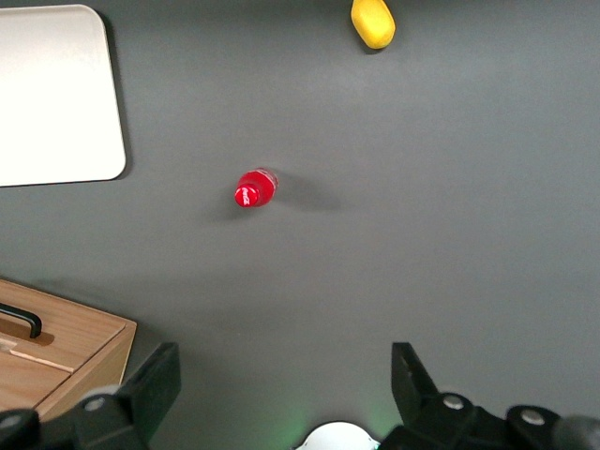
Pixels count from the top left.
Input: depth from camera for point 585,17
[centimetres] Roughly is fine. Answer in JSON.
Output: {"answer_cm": 57}
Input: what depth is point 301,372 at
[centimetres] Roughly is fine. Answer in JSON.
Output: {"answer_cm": 69}
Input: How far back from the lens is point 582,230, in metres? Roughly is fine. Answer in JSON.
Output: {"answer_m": 0.65}
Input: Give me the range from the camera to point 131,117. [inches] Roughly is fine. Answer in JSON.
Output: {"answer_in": 23}
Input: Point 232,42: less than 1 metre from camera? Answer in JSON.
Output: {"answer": true}
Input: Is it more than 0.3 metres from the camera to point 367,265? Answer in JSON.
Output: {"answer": true}
